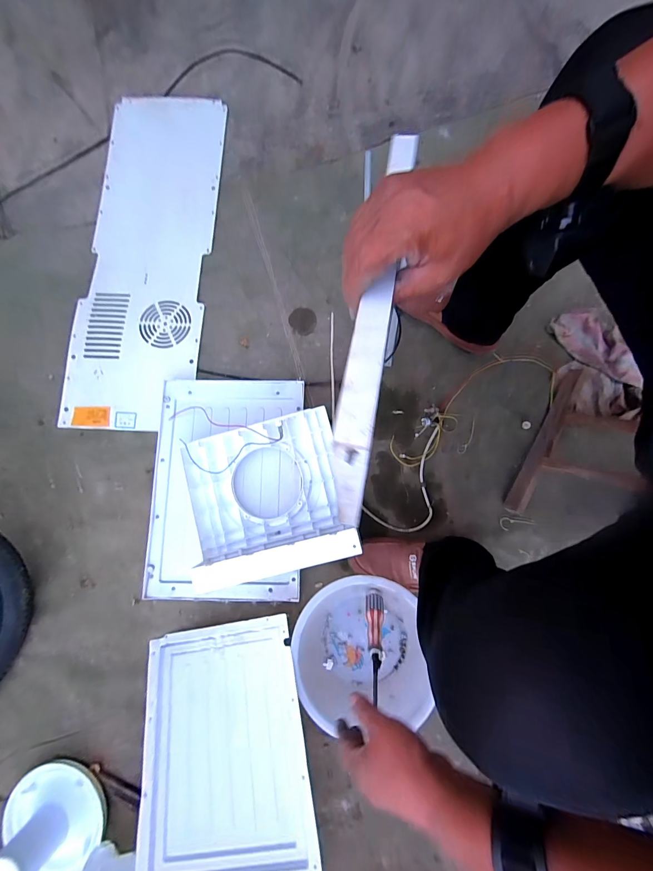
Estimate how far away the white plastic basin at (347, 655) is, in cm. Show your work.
Edges: (336, 580), (336, 736)
True span ≈ 28.7 cm
Apparent span = 736 − 580 = 156 px
Focal length ≈ 330 px
Depth = focal length × true span ÷ apparent span = 330 × 28.7 ÷ 156 = 60.7 cm
